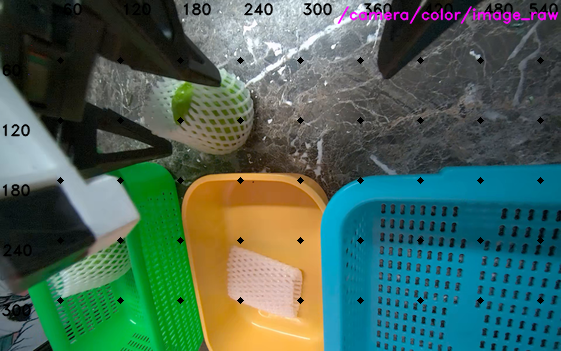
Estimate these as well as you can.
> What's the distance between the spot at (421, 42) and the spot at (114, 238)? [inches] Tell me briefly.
roughly 6.3 in
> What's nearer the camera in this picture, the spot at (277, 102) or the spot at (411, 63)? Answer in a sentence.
The nearer one is the spot at (411, 63).
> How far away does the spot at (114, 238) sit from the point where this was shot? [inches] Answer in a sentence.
I'd estimate 4.0 in.
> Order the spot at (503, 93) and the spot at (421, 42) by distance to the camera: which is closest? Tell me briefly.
Closer: the spot at (421, 42)
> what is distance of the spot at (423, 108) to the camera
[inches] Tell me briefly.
7.1 in or so.
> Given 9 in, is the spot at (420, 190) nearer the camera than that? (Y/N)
Y
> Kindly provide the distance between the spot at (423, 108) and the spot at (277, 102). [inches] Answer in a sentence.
I'd say 5.6 in.
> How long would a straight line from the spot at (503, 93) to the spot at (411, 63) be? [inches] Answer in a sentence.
It comes to 2.9 in.
